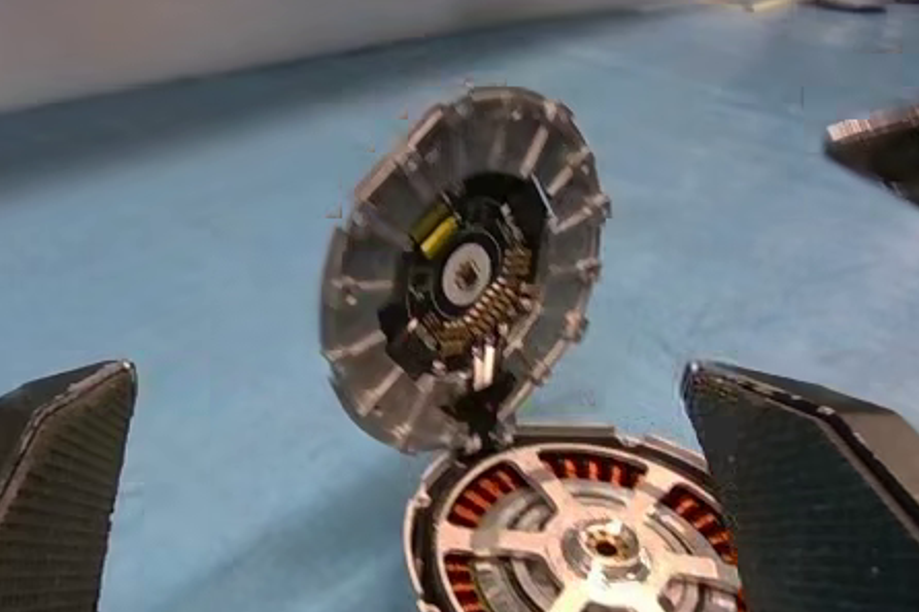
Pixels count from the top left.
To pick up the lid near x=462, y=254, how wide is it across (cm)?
~9.1 centimeters
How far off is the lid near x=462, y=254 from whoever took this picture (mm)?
~202 millimeters
